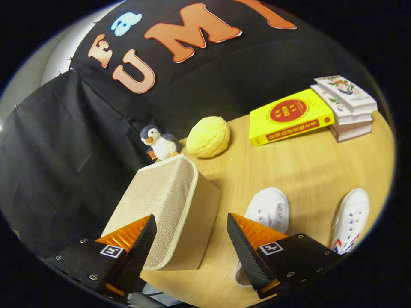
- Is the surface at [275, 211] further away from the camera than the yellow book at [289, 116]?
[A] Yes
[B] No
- B
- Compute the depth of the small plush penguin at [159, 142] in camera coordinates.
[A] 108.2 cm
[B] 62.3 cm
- B
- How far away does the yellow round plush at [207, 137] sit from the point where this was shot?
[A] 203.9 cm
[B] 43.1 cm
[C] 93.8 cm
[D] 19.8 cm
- B
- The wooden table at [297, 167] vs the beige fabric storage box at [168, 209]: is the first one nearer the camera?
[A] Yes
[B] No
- B
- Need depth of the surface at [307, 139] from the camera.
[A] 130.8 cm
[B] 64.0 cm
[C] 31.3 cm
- C
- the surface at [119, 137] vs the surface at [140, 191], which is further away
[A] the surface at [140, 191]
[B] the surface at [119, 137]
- B
